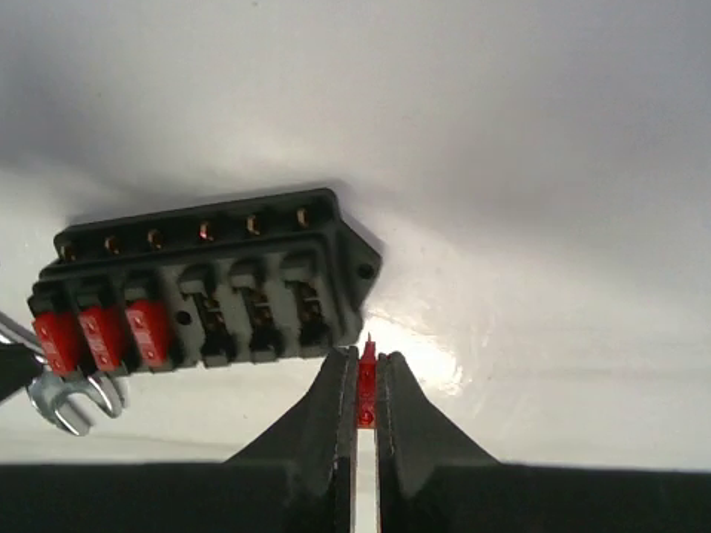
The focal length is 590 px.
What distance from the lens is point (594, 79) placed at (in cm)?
15.9

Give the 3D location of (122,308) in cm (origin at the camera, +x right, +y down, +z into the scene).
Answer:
(-6.9, 1.2, 17.6)

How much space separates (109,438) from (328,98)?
16.4 centimetres

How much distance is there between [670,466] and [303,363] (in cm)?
13.9

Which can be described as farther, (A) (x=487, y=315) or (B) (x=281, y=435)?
(A) (x=487, y=315)

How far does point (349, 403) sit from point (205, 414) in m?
0.14

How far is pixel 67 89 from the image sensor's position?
0.599ft

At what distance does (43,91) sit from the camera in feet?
0.60

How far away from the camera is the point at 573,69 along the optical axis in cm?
15.9

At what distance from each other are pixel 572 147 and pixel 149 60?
12.6 cm

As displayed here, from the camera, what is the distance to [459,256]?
185 millimetres

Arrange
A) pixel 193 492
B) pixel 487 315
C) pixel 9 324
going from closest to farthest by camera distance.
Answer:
pixel 193 492, pixel 487 315, pixel 9 324

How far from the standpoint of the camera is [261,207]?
0.586ft

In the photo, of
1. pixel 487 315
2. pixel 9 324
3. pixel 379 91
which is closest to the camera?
pixel 379 91

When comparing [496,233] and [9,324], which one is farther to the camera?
[9,324]

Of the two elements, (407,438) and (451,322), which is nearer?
(407,438)

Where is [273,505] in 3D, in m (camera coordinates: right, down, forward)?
(-0.005, 0.015, 0.036)

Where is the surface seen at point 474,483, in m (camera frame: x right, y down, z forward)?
(0.007, 0.012, 0.032)

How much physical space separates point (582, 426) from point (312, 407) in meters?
0.14

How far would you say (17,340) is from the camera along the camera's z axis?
0.22 meters

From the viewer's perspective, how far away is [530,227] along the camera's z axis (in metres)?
0.18

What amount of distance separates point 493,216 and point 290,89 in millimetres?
71

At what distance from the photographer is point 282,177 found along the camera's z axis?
0.18 m
